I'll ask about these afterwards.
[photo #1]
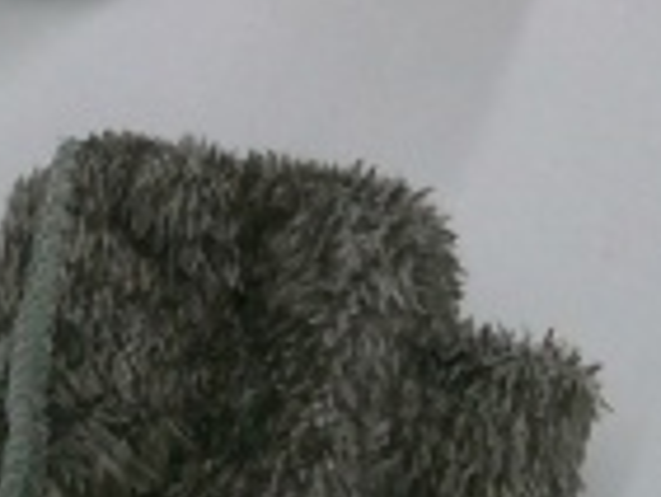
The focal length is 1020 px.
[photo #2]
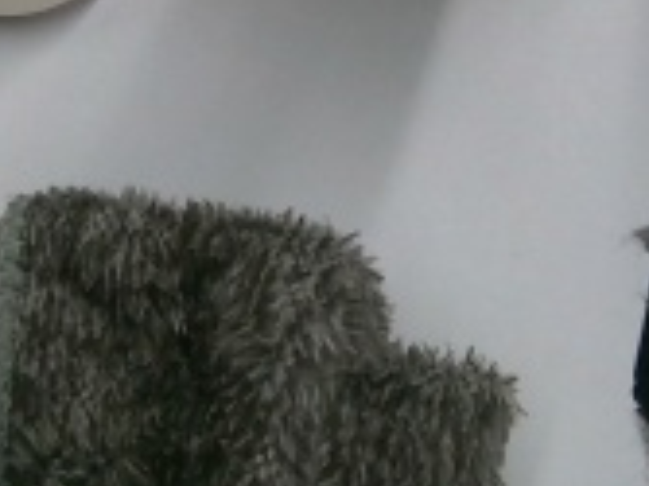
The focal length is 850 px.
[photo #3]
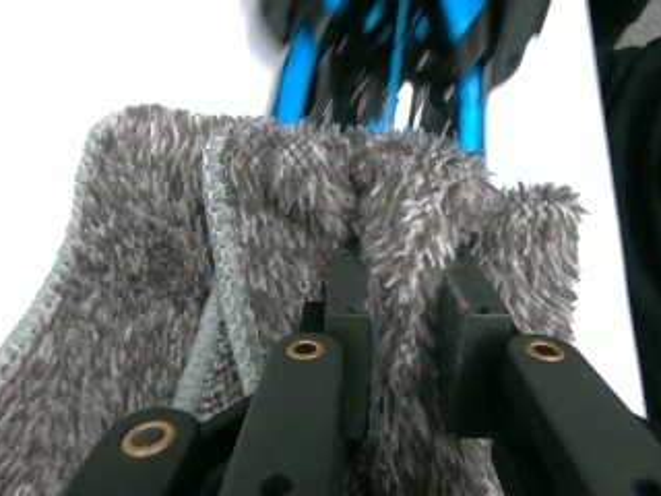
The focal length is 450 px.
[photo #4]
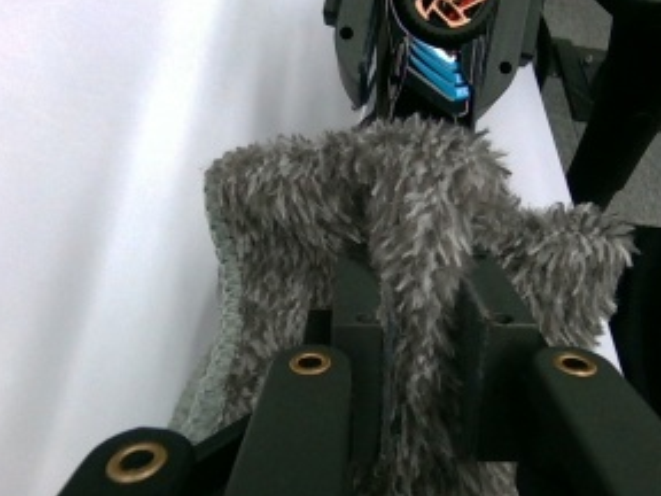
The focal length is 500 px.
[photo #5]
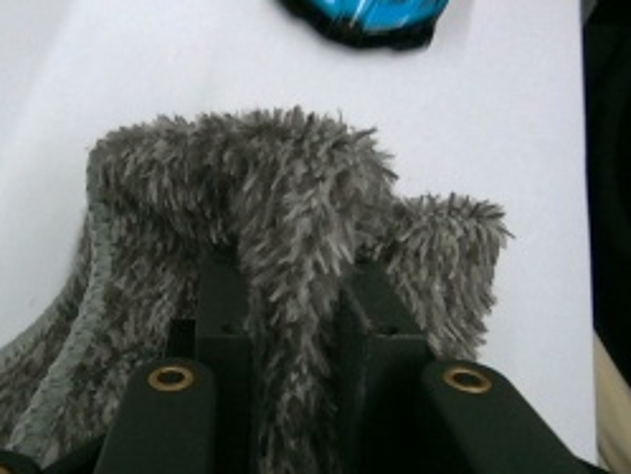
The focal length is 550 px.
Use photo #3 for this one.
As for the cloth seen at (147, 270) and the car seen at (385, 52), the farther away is the car.
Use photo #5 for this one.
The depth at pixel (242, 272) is eighty-six millimetres.
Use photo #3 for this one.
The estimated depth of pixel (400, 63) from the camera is one hundred forty-two millimetres.
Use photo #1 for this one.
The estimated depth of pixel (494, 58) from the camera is two hundred fifty-eight millimetres.
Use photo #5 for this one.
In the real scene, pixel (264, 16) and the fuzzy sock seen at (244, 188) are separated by one hundred sixty-one millimetres, point to point.
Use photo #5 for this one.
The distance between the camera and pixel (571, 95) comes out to two hundred thirty-eight millimetres.
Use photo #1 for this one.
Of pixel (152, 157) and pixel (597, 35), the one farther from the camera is pixel (597, 35).
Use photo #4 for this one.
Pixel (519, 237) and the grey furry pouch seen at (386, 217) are twenty-nine millimetres apart.
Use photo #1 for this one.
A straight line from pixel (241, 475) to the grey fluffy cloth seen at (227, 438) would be eleven millimetres long.
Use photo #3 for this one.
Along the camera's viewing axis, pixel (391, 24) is one hundred forty-one millimetres out.
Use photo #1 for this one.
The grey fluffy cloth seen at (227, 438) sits one hundred fifty-seven millimetres from the camera.
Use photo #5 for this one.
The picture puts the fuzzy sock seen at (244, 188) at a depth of eighty-six millimetres.
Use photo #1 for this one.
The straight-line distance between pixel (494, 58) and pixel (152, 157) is one hundred sixteen millimetres.
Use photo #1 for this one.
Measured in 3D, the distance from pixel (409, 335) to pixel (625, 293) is seventy-seven millimetres.
